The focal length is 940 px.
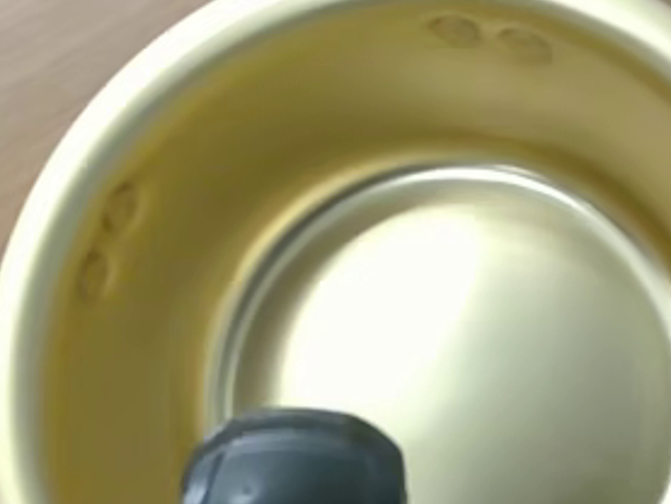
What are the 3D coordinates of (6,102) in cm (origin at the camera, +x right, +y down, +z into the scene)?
(-9.0, -4.0, 26.9)

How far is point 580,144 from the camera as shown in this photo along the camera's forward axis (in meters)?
0.210

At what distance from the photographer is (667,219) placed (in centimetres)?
20.2

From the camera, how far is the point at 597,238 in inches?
8.63

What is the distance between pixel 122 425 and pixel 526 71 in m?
0.117

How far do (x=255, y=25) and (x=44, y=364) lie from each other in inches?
3.10

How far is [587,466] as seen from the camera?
211mm

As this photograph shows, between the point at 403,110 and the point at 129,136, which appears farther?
the point at 403,110

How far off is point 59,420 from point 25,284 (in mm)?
29

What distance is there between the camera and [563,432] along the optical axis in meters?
0.214

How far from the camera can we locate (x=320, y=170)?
23.0cm

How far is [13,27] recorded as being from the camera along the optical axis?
274 mm

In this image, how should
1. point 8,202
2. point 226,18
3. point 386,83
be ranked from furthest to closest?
point 8,202, point 386,83, point 226,18

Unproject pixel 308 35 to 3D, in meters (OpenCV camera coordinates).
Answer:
(-0.005, -0.043, 0.192)

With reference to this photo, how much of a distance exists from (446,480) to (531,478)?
0.79 inches

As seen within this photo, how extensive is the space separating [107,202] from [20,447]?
51 mm

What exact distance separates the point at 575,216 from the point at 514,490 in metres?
0.066

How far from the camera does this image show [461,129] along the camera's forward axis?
224 mm

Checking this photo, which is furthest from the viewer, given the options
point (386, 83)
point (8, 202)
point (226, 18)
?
point (8, 202)

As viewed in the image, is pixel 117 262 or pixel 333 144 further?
pixel 333 144

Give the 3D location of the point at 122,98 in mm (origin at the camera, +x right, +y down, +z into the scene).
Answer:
(-41, -30, 189)

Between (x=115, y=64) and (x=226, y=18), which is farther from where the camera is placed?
(x=115, y=64)

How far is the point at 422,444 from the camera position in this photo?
22.2cm
